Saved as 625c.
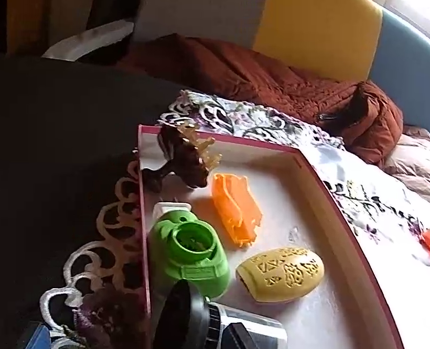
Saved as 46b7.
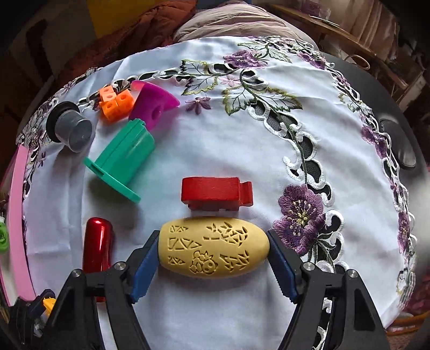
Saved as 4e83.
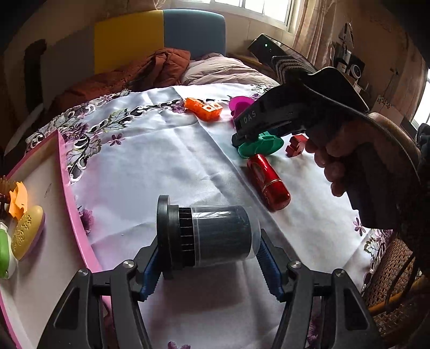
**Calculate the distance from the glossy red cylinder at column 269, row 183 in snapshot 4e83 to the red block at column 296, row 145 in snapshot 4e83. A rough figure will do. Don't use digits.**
ten centimetres

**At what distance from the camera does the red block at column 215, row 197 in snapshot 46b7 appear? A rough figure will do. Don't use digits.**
ten centimetres

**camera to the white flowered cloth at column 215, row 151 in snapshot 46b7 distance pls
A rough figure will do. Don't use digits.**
fourteen centimetres

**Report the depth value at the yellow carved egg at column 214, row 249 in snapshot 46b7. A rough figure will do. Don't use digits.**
nine centimetres

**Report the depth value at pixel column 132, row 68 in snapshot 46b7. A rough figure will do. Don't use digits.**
twenty centimetres

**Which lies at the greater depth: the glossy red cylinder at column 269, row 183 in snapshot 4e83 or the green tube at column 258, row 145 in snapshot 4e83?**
the green tube

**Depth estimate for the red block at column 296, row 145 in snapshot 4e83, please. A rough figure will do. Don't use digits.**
twenty-two centimetres

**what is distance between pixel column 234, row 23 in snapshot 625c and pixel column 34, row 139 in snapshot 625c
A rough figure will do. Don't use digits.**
eighty-one centimetres

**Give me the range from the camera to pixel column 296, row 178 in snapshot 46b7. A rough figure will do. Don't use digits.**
thirteen centimetres

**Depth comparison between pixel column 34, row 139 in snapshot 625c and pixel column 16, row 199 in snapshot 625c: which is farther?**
pixel column 34, row 139 in snapshot 625c

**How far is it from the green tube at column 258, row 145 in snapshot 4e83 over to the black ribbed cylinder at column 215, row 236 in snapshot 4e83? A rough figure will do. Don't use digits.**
fifteen centimetres

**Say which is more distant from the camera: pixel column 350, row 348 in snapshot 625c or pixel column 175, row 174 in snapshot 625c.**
pixel column 175, row 174 in snapshot 625c

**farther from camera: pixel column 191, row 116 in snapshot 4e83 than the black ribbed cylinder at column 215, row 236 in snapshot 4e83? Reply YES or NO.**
YES

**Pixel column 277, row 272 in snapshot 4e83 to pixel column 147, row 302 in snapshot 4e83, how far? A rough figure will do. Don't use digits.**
ten centimetres

